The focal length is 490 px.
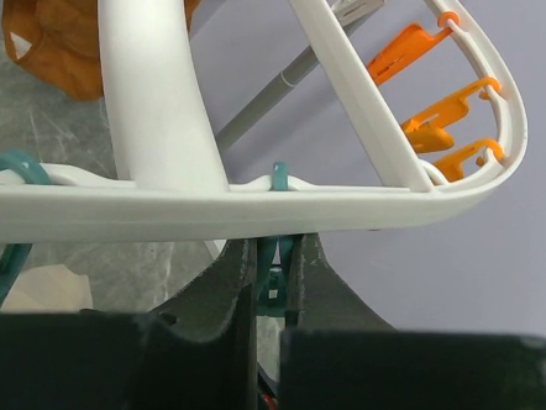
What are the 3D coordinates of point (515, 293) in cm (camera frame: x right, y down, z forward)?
(30.2, 11.0, 58.9)

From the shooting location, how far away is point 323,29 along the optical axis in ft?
0.72

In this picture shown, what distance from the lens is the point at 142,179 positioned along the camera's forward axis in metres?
0.13

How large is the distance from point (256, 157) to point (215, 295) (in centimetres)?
71.3

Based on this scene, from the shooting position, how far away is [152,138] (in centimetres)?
13.6

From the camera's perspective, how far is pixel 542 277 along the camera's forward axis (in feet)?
1.85

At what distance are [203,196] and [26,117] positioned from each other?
0.55 m

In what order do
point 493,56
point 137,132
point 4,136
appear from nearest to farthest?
point 137,132 < point 493,56 < point 4,136

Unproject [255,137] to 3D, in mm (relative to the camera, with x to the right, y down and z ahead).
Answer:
(-29, -111, 789)

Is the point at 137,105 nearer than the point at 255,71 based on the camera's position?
Yes

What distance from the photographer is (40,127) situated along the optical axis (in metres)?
0.59

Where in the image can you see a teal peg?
(271,278)

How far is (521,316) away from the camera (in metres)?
0.59

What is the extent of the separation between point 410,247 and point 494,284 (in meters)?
0.12

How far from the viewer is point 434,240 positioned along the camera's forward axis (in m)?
0.64

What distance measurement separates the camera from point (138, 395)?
3.5 centimetres

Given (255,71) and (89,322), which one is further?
(255,71)

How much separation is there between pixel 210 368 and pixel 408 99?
622 mm
